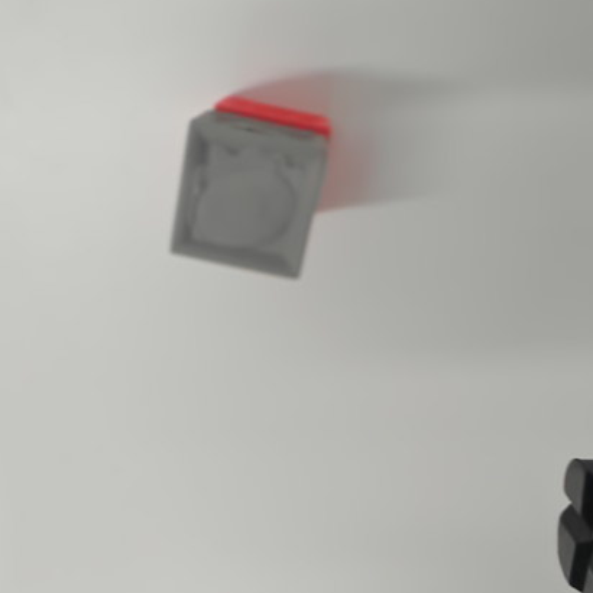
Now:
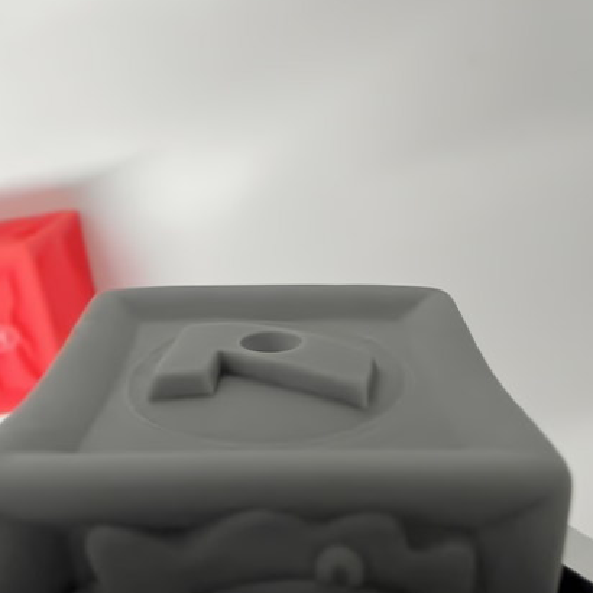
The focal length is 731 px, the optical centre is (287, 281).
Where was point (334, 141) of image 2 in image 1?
[514, 140]
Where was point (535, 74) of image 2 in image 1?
out of view
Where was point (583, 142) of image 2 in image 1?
out of view
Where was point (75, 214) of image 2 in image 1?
[328, 121]
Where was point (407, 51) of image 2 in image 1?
[585, 102]
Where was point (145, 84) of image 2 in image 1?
[413, 55]
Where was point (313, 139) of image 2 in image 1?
[501, 133]
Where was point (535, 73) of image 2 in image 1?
out of view
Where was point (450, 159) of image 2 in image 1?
[580, 181]
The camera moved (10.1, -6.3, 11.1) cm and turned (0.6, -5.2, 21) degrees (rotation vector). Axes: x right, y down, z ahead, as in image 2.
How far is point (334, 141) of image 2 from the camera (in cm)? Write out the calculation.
Same point in image 1: (514, 140)
Lens distortion: small
Corrected for the turn = (514, 140) rotated by (-0.6, 5.2, -21) degrees = (520, 58)
Parallax in x = 520 - 334 = 186 px
Pixels from centre = 520 - 287 = 233 px
Depth = (focal length * move right - pixels from centre * move ahead) / parallax = (731 * 10.1 - 233 * 11.1) / 186 = (7383.1 - 2586.3) / 186 = 4796.8 / 186 = 25.8 cm
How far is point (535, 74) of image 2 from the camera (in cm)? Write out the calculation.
Same point in image 1: out of view, so can't triangulate
Depth by eye: about 25.6 cm
